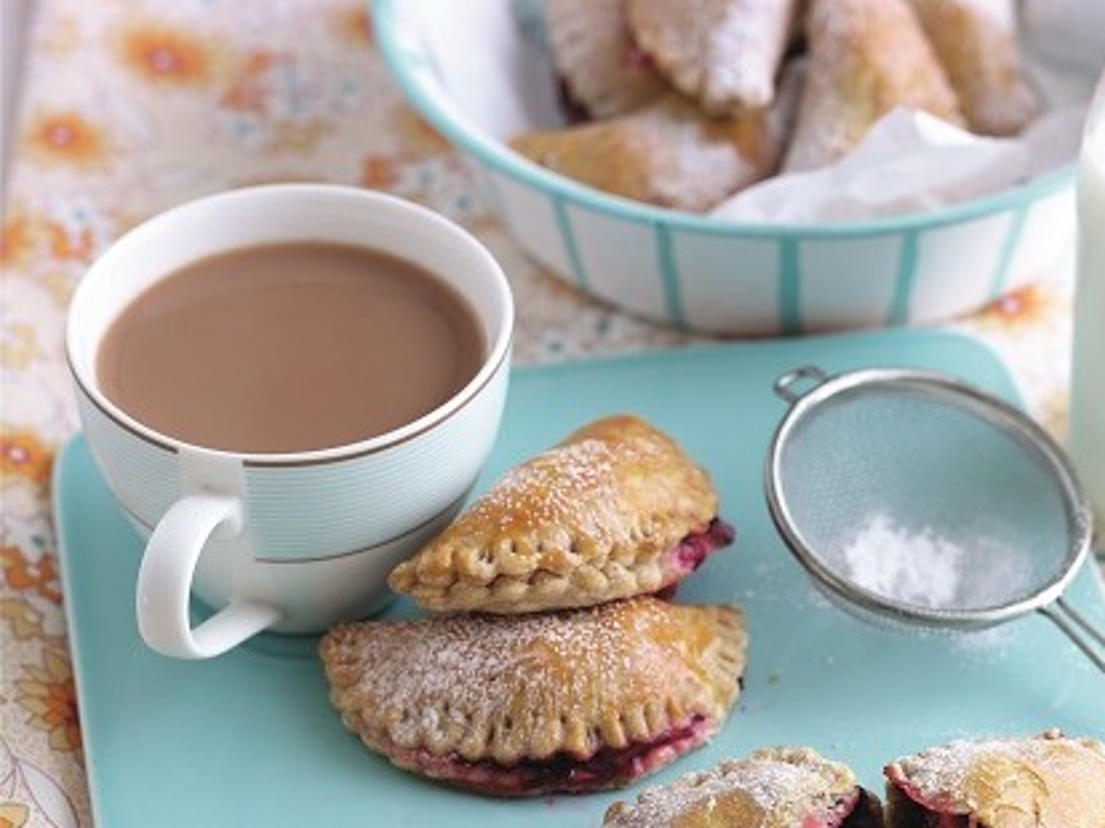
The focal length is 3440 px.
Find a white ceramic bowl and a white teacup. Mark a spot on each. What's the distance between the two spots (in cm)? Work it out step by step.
White ceramic bowl: pixel (516, 86), depth: about 97.1 cm
White teacup: pixel (286, 495), depth: about 75.8 cm
Gap in the image plane: about 12.3 cm
Depth gap = 97.1 - 75.8 = 21.3 cm
Straight-line distance = sqrt(gap in the image plane^2 + depth gap^2) = sqrt(12.3^2 + 21.3^2) = 24.6 cm
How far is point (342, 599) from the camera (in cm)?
79.4
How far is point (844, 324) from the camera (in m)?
0.90
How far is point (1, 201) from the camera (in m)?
0.96
